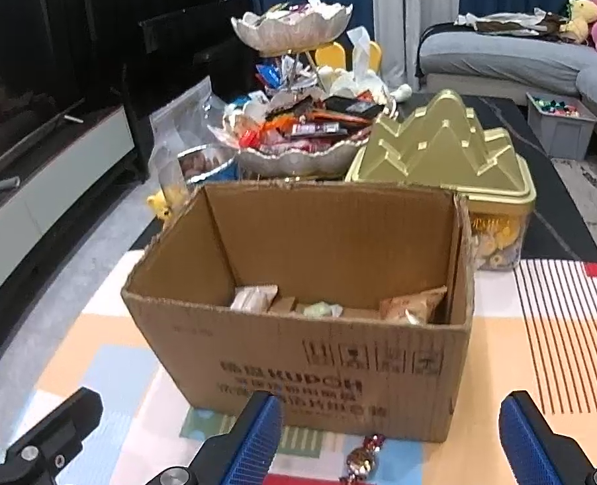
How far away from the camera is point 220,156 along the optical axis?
50.3 centimetres

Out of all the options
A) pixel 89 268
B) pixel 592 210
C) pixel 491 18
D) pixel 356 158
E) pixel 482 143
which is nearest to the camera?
pixel 482 143

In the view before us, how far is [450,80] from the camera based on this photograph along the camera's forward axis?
1.738m

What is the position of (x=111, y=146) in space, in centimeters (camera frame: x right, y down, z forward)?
(-83.1, -42.5, 162.2)

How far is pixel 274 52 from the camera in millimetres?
611

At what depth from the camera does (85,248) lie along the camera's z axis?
1.510 meters

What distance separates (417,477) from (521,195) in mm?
297

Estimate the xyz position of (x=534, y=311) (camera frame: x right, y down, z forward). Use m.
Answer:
(0.252, 0.072, 0.382)

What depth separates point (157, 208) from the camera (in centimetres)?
57.1

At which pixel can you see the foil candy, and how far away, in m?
(362, 466), 0.274 m

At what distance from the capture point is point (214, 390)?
0.320m

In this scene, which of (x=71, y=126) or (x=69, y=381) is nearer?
(x=69, y=381)

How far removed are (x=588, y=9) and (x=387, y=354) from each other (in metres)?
2.641

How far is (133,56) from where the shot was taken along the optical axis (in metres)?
1.590

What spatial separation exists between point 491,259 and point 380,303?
147 millimetres

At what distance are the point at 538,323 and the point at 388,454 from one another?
215 mm

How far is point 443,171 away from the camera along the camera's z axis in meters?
0.404

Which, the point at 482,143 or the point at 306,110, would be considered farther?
the point at 306,110
